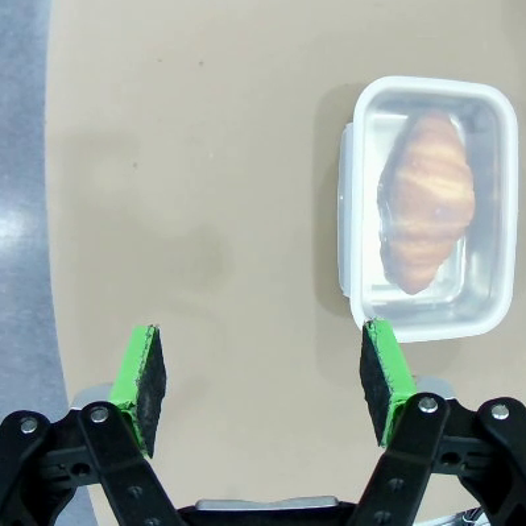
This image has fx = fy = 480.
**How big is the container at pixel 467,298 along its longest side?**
It measures roughly 21.3 centimeters.

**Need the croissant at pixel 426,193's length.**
I'd say 13.6 centimeters.

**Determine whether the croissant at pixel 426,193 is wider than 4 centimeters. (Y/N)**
Y

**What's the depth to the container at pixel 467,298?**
Depth: 39.5 centimeters.

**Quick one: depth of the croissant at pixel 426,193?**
It's 38.2 centimeters away.

